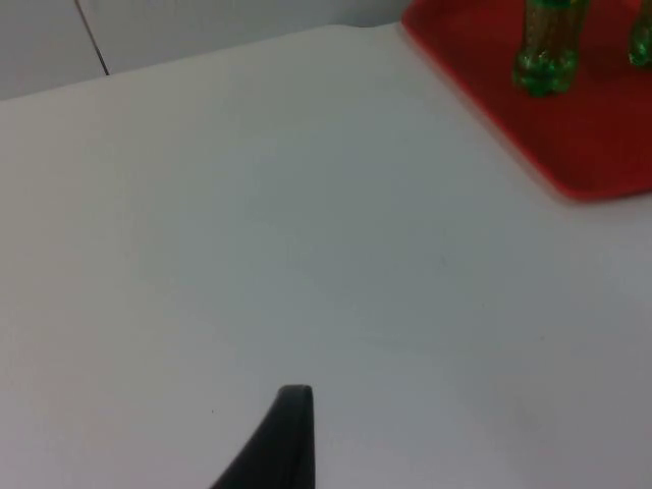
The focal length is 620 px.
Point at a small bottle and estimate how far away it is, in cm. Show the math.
Pixel: (546, 56)
Edges: (522, 41), (577, 50)
Span in the image = sqrt((577 - 522)^2 + (50 - 41)^2) = 56 px
Physical span ≈ 5.2 cm
Depth = focal length * physical span / span in the image = 620 * 5.2 / 56 = 57.6 cm
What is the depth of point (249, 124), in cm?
64.5
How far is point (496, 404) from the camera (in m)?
0.421
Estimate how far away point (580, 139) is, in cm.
57.9
